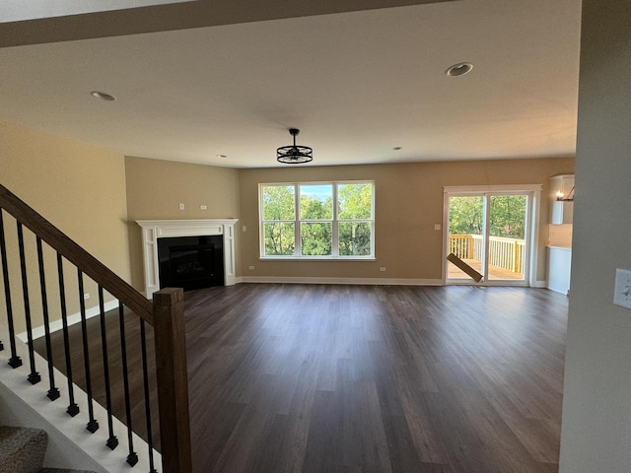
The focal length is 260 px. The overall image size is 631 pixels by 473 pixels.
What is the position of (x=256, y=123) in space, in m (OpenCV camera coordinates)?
(-0.71, -1.36, 3.18)

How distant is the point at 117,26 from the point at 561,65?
2921 millimetres

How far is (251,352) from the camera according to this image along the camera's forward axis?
9.55 feet

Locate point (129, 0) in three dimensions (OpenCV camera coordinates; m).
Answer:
(-0.76, -0.96, 1.08)

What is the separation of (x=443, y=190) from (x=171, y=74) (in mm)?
5270

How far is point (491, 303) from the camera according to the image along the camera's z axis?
15.0 feet

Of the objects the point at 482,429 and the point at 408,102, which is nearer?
the point at 482,429

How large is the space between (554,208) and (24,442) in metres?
7.57

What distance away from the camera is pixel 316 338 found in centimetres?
324

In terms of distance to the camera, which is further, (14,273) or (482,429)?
(14,273)

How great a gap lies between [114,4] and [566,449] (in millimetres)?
2728

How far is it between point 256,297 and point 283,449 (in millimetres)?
3541

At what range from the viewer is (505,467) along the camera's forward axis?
1.54 metres

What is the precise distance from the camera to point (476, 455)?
162cm

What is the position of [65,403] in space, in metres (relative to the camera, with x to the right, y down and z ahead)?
(-1.25, 0.84, 1.32)

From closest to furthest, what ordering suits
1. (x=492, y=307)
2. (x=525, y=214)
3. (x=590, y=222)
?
(x=590, y=222)
(x=492, y=307)
(x=525, y=214)

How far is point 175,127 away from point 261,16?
8.77 feet

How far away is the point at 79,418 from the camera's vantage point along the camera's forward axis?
131 cm

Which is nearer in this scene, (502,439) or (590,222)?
(590,222)

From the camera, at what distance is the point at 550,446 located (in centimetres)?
167

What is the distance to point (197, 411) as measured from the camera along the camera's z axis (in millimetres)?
2000

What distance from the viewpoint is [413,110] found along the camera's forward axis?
2.86 meters

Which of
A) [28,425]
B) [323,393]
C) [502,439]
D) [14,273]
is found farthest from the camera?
[14,273]
